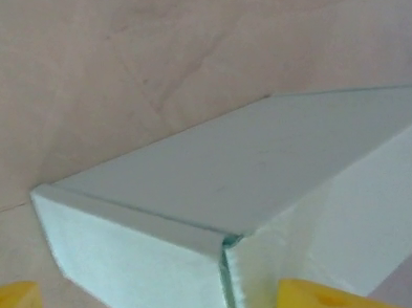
* **the box @ (265,166) up/down from approach axis (gripper frame):** Up by 12 mm
* **the box @ (265,166) horizontal side vs hand:** Right
* **jaw tips to the box @ (265,166) forward along the tool axis:** 41 mm
